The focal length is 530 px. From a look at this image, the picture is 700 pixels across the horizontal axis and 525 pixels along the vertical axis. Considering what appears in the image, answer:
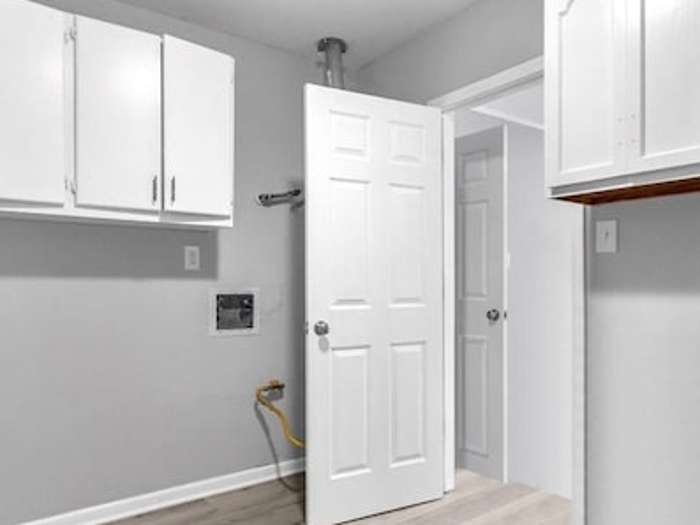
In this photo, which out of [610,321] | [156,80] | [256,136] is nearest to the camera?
[610,321]

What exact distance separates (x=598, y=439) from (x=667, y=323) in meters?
0.55

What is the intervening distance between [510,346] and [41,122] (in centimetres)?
267

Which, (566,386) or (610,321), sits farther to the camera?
(566,386)

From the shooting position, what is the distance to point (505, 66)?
8.54 ft

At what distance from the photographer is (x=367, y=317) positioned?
8.75 ft

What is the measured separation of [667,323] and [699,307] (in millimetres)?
123

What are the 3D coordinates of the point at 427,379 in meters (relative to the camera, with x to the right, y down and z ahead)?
(0.42, 0.64, 2.81)

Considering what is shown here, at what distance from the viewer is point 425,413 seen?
2795mm

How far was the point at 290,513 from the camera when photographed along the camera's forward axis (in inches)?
104

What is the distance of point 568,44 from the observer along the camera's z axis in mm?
1895

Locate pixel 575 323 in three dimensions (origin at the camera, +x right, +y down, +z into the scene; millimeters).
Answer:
(935, 254, 2149)

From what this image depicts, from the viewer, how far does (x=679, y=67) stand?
1581mm

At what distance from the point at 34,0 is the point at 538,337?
10.7ft

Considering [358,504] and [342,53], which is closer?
[358,504]

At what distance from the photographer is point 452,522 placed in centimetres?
249

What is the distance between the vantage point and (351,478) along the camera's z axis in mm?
2561

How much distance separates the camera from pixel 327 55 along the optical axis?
3209 mm

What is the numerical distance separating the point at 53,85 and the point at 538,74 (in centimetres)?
207

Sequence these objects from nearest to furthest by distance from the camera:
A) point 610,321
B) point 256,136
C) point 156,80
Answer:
point 610,321
point 156,80
point 256,136

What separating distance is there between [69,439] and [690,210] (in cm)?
281

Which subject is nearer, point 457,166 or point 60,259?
point 60,259

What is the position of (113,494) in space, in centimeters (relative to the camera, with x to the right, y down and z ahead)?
(-117, 116, 264)
